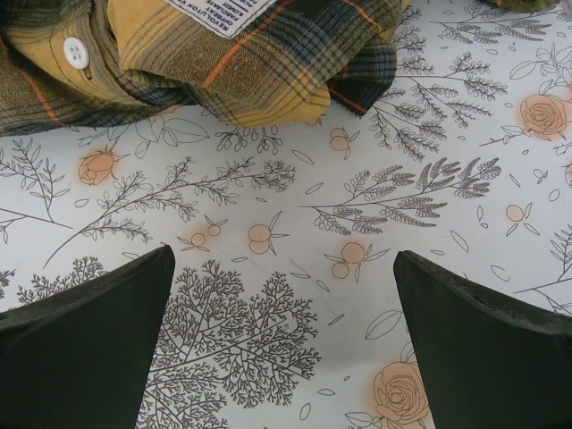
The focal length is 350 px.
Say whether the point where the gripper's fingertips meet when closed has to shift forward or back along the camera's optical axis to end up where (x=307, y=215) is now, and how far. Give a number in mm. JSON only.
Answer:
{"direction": "forward", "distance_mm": 31}

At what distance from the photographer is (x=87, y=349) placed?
8.7 centimetres

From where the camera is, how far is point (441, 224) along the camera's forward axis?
0.181m

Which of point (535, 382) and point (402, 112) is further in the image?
point (402, 112)

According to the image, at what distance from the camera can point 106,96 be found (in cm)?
16.6

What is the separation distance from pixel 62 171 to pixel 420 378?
0.205 meters

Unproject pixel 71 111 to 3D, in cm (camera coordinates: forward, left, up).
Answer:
(16.5, 10.2, 4.8)

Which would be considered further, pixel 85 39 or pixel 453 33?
pixel 453 33

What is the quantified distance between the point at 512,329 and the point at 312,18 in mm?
129

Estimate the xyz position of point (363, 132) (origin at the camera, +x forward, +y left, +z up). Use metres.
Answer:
(0.194, -0.042, 0.044)

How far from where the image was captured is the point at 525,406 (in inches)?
2.79

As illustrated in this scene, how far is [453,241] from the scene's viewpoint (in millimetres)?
179

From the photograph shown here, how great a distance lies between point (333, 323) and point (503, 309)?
0.092 meters

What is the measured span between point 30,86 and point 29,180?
51mm

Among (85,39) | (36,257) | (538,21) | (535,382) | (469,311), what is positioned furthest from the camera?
(538,21)

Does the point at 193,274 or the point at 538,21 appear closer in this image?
the point at 193,274

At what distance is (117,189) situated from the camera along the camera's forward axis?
0.592 ft

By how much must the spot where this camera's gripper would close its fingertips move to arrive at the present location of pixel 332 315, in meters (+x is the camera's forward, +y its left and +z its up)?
(0.018, -0.023, -0.030)

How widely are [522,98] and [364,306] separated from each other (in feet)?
0.506

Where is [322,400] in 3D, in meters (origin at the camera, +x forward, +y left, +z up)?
(0.157, -0.015, -0.084)

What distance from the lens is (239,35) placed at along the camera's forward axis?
0.135m

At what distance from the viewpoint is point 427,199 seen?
0.605ft

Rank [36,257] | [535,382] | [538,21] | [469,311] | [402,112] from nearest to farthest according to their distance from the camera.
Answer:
[535,382], [469,311], [36,257], [402,112], [538,21]

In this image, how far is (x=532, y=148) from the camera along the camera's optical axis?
0.640 ft

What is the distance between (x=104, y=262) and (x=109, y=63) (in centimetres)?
9.1

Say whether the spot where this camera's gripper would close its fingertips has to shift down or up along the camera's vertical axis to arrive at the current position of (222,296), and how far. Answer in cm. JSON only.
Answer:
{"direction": "down", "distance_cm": 2.1}

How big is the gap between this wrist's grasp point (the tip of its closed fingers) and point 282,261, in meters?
0.024
